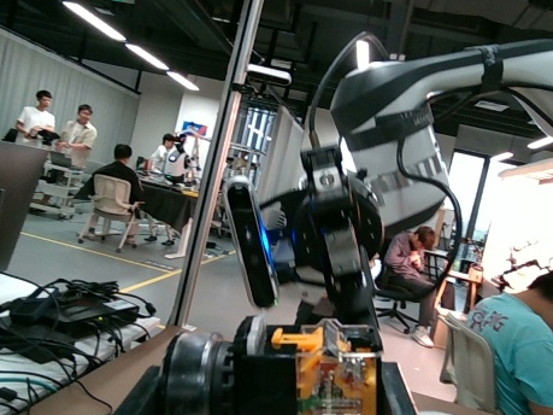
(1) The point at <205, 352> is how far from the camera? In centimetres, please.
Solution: Approx. 14.6 centimetres
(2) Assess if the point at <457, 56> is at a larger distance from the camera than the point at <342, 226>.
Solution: Yes
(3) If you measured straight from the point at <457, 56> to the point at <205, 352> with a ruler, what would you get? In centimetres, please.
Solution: Approx. 40.8 centimetres
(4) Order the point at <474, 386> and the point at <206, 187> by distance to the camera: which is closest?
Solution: The point at <206, 187>
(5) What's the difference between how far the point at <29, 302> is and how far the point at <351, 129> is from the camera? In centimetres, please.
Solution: Approx. 70.3 centimetres
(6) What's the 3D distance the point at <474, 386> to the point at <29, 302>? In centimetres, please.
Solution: Approx. 145.4 centimetres
